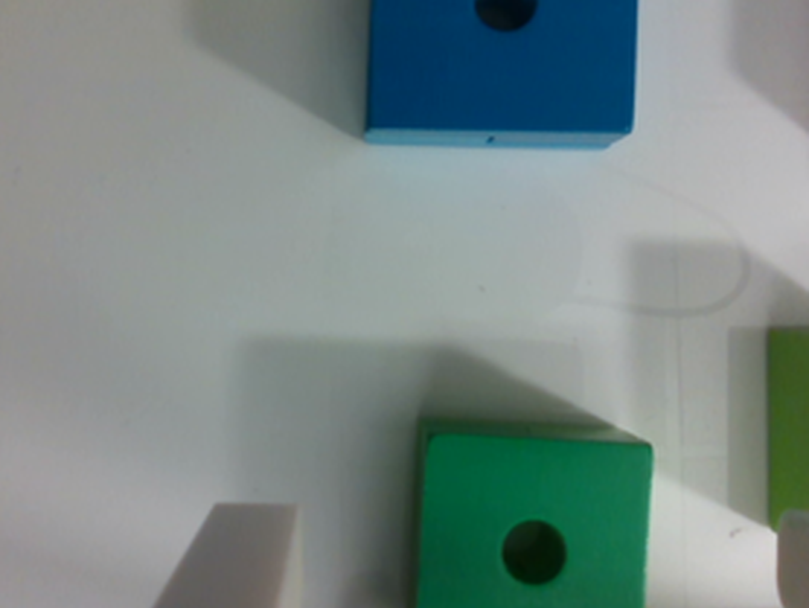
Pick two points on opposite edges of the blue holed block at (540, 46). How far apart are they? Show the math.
True span ≈ 7.0 cm
Opposite edges: (371, 44), (636, 48)
Apparent span = √((636 - 371)² + (48 - 44)²) = 265 px
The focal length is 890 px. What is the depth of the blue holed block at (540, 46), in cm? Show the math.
Depth = focal length × true span / apparent span = 890 × 7.0 / 265 = 23.5 cm
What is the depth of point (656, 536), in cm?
26.7
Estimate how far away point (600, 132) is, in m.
0.238
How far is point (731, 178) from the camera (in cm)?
26.6
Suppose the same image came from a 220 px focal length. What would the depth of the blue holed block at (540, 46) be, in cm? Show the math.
Depth = focal length × true span / apparent span = 220 × 7.0 / 265 = 5.8 cm
